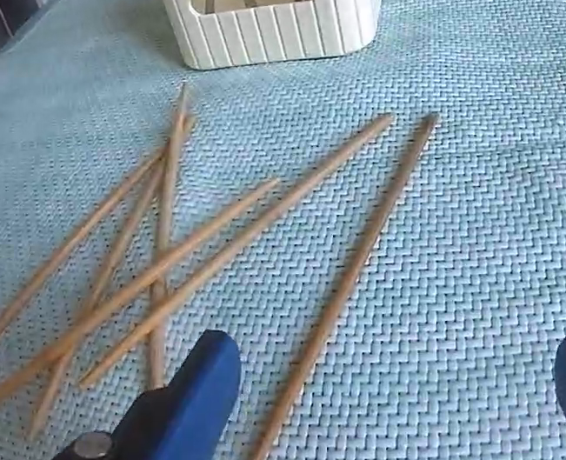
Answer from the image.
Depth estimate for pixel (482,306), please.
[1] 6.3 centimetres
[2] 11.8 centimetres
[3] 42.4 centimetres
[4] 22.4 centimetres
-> 4
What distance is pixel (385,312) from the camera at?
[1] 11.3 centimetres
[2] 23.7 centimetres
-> 2
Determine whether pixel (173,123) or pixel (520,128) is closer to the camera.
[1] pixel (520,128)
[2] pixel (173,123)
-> 1
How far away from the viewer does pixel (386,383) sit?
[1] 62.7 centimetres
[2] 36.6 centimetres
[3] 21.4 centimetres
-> 3
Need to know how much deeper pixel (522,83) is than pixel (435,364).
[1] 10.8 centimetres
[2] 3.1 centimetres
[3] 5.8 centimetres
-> 1
